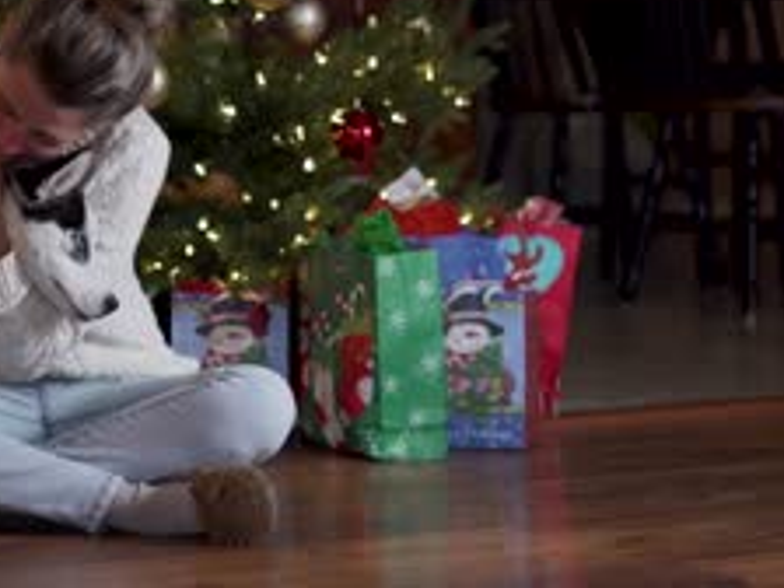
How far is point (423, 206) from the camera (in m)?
3.93
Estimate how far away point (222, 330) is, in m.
3.93
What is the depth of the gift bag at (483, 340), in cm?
383.0
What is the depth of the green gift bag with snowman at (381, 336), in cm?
371.5
